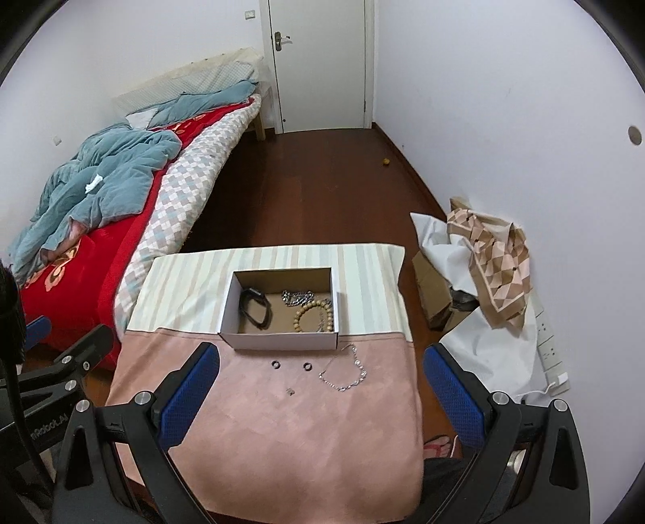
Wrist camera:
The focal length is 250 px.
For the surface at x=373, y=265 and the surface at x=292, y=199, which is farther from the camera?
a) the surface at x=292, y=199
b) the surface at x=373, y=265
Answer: a
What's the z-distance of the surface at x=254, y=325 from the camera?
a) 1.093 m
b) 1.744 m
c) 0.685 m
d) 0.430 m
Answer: d
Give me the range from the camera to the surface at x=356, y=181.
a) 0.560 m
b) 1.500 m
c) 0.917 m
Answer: b
